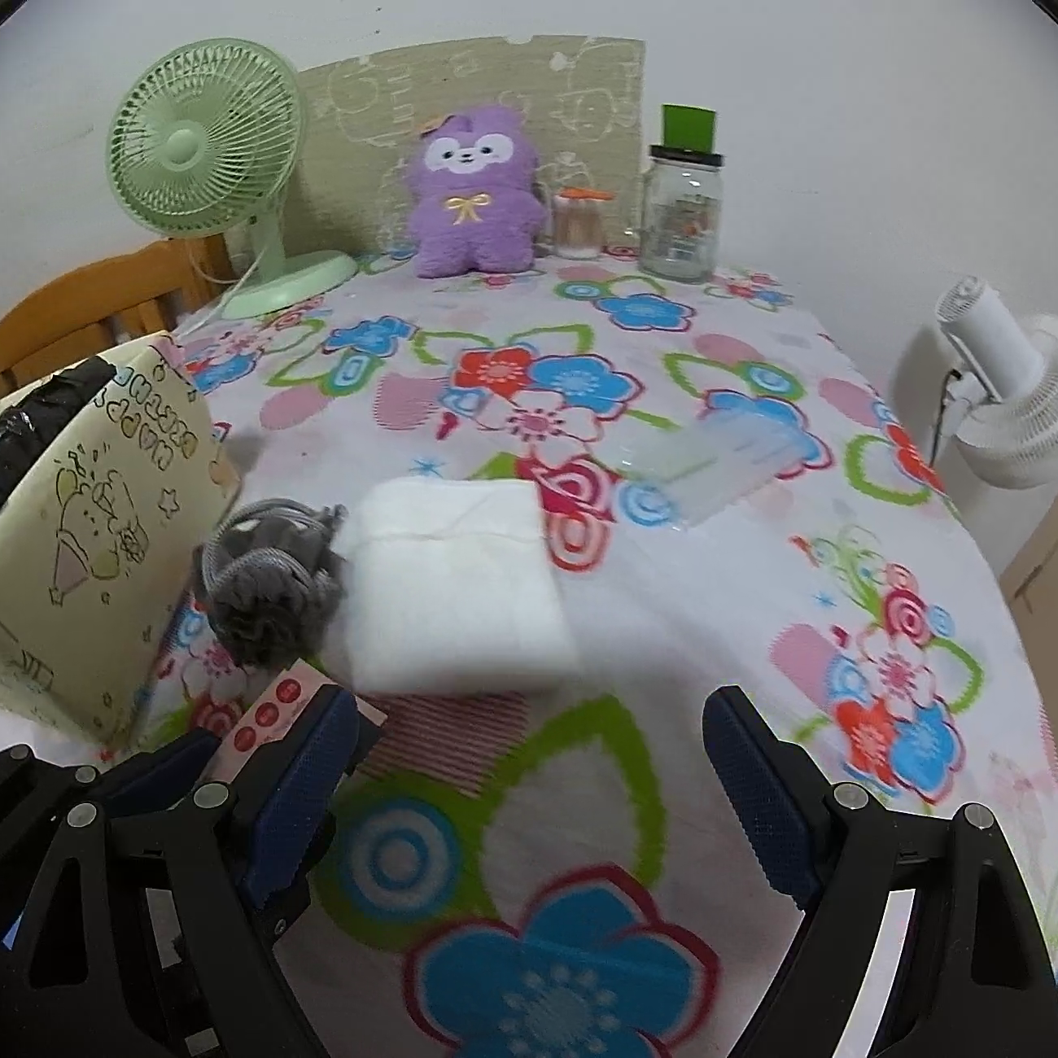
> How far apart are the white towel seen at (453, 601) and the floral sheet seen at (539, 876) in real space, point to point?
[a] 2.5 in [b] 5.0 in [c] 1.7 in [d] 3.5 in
[d] 3.5 in
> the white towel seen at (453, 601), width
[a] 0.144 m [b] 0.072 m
[b] 0.072 m
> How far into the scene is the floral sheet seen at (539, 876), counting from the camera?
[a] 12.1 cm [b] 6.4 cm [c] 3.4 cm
[a] 12.1 cm
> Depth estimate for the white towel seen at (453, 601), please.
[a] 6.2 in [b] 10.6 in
[a] 6.2 in
